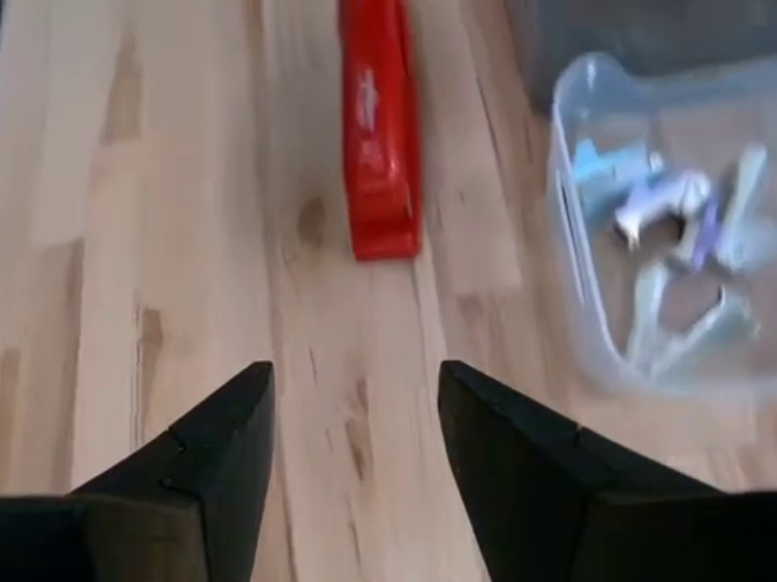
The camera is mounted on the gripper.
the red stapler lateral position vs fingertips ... 0.02 m to the right
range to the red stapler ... 0.25 m
